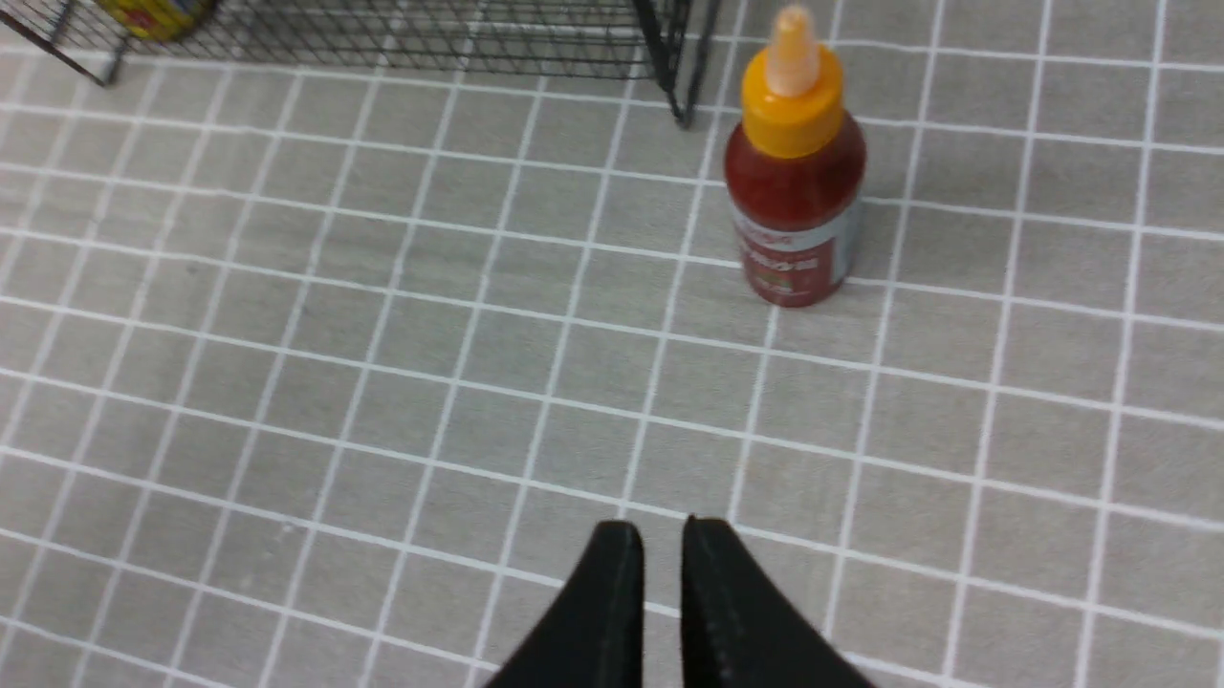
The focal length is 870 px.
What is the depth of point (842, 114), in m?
0.30
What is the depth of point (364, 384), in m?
0.44
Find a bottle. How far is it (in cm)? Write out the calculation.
Location: (797, 146)
Edge pixels: (727, 148), (865, 163)
Apparent size = sqrt((865 - 727)^2 + (163 - 148)^2) = 139 px
Real size: about 4.8 cm
Depth = focal length * real size / apparent size = 870 * 4.8 / 139 = 30.0 cm
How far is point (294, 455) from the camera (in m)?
0.44
